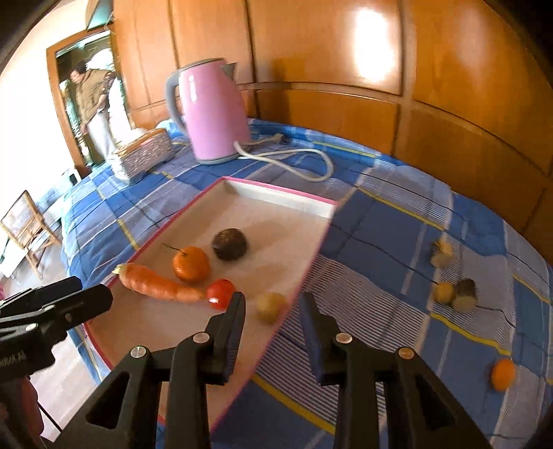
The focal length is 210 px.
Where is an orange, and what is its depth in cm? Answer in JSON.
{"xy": [190, 262], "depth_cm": 20.9}
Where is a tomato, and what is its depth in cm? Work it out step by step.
Pixel: (219, 292)
Edge pixels: (213, 307), (226, 279)
Apparent span = √((226 − 213)² + (307 − 279)²) = 31 px
Actual span ≈ 2.9 cm
Distance from the camera = focal length × actual span / apparent span = 210 × 2.9 / 31 = 19.6 cm
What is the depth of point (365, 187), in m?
0.34
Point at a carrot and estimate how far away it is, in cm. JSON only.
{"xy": [135, 276], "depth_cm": 18.8}
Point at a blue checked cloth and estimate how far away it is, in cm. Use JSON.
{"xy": [371, 276], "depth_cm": 22.2}
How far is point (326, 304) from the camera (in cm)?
20.0
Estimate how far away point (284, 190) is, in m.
0.29
